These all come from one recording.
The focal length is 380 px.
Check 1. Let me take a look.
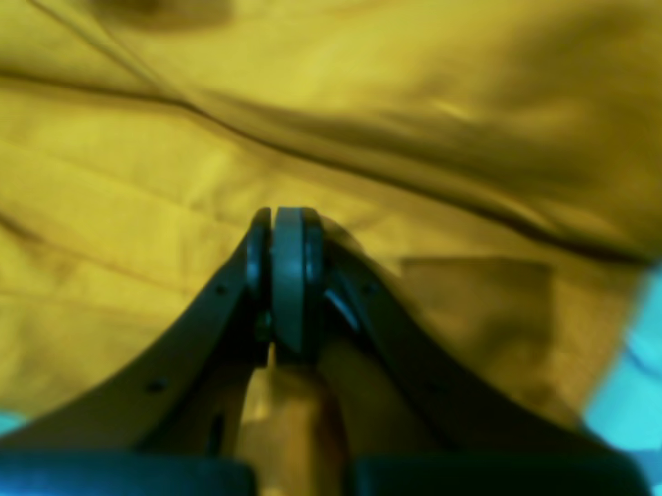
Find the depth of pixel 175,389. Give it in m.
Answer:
0.056 m
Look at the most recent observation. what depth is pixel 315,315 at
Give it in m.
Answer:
0.091 m
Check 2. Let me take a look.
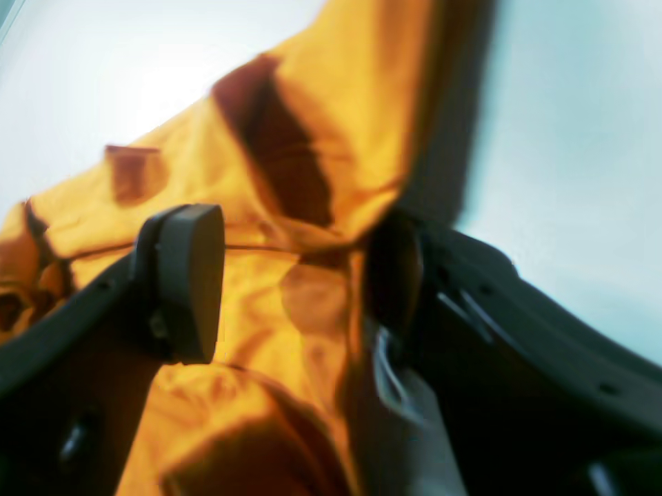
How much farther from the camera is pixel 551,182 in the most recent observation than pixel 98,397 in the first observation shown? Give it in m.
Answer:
0.030 m
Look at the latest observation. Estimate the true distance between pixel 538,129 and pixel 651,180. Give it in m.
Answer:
0.022 m
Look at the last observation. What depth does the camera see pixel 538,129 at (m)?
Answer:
0.085 m
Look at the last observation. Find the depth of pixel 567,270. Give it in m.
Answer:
0.080 m
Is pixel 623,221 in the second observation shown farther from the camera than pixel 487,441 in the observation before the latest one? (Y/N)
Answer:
Y
